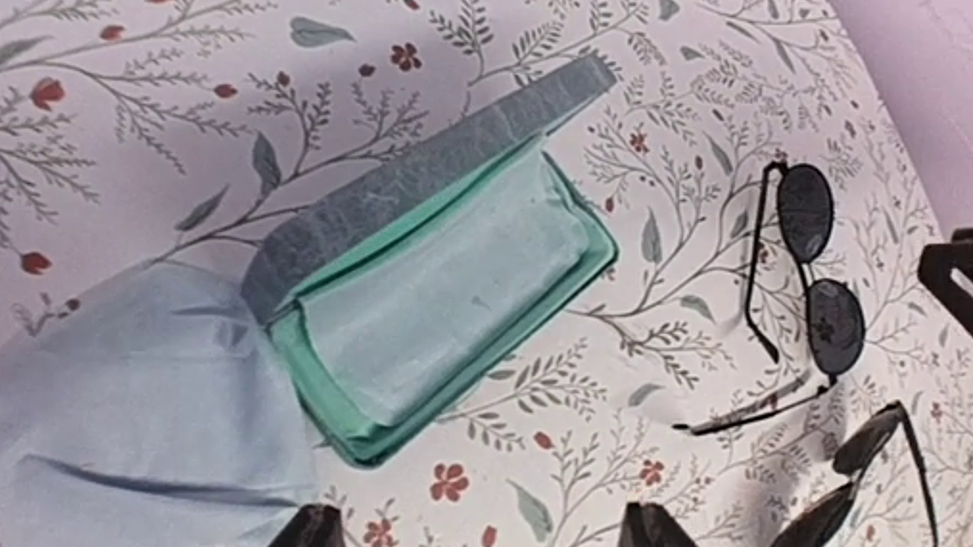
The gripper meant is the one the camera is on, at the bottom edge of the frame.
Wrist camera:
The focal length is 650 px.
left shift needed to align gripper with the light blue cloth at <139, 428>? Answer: yes
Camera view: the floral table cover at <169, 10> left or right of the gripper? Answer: left
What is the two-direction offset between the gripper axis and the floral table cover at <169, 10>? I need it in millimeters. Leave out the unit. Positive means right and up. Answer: (-146, 52)
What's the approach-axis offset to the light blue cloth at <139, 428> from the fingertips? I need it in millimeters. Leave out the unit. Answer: 85
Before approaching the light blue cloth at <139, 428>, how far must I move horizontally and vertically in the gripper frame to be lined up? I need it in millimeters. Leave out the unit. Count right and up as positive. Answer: (-123, -72)
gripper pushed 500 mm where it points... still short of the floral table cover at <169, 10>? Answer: no
